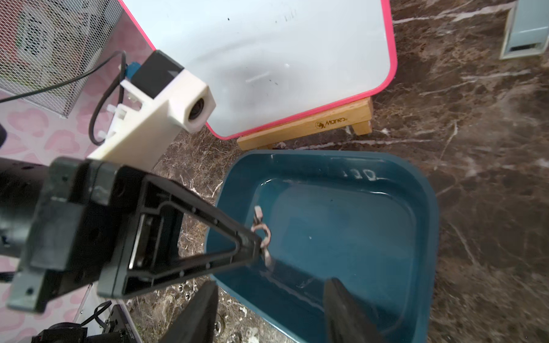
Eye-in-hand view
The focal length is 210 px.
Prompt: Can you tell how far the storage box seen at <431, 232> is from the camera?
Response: I'd estimate 149 mm.

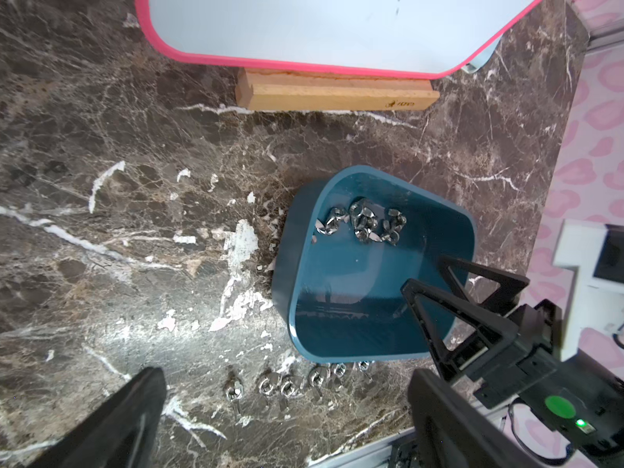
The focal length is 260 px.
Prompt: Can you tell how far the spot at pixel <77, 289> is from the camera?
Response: I'd estimate 177 mm.

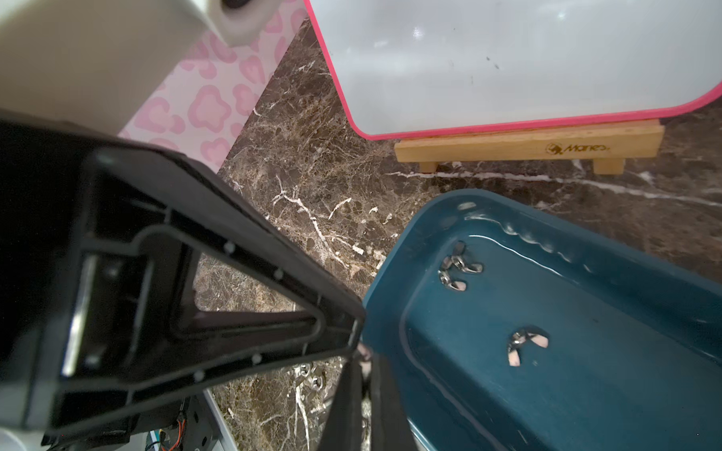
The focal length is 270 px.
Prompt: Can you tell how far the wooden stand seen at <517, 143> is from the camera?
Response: I'd estimate 215 mm.

